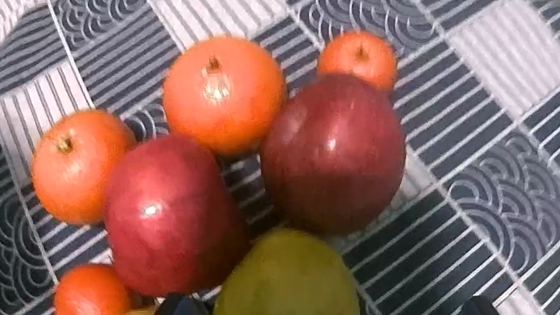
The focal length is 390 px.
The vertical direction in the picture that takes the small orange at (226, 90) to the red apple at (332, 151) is down.
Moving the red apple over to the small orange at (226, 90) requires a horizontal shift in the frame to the left.
